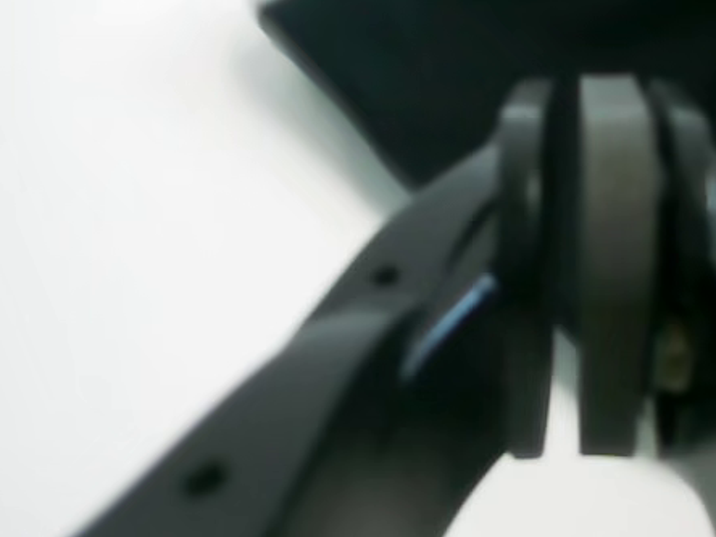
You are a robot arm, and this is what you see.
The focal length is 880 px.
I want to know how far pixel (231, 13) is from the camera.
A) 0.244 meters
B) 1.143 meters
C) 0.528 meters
A) 0.244 meters
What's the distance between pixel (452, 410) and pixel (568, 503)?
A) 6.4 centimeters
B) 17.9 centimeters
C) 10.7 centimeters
C) 10.7 centimeters
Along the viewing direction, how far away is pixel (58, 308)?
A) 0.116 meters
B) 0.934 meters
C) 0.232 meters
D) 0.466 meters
C) 0.232 meters
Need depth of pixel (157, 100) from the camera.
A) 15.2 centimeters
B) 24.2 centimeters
B) 24.2 centimeters
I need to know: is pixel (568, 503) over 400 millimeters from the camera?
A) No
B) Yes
A) No
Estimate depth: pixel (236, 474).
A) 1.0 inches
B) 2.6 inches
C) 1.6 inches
B) 2.6 inches
